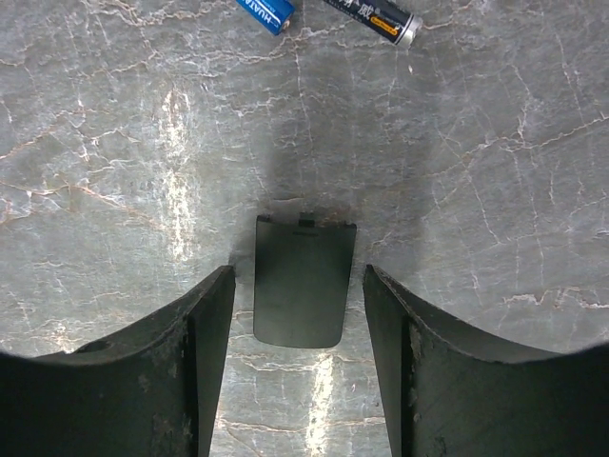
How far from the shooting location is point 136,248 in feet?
0.497

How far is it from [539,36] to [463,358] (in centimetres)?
11.3

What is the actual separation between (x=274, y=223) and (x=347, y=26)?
72mm

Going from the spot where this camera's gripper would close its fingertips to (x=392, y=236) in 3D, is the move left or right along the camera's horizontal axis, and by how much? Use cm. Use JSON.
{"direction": "right", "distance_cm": 3.7}

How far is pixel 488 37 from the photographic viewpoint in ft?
0.391

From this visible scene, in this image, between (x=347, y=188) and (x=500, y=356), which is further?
(x=347, y=188)

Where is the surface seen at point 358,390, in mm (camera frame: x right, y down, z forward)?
(26, 76, 175)

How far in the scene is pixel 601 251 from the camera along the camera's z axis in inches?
5.72

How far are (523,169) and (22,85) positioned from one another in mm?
182

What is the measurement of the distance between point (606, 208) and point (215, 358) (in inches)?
5.98

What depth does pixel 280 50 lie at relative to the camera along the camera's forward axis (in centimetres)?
12.3

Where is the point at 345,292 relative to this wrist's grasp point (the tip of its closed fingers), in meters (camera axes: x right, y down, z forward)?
(0.020, 0.007, 0.001)

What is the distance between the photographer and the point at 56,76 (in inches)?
5.03

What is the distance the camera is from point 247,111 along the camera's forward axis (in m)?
0.130

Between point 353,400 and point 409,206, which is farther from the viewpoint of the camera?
point 353,400

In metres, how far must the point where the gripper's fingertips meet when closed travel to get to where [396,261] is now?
0.040

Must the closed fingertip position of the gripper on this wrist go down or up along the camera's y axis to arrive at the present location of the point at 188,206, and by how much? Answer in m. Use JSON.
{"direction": "up", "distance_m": 0.027}

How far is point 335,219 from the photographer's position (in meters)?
0.144

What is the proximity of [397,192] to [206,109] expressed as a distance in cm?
7.5

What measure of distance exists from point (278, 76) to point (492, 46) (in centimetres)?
7.1

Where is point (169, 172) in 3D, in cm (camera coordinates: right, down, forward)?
(-5.0, -2.1, 13.9)

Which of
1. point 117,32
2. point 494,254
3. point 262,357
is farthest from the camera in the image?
point 262,357

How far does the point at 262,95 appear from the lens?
0.128 meters

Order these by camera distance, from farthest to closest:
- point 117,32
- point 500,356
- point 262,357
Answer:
point 262,357, point 117,32, point 500,356

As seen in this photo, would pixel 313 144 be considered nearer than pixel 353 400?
Yes

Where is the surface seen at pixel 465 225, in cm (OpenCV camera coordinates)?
(6.3, -0.2, 14.3)

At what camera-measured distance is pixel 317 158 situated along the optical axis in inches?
5.34
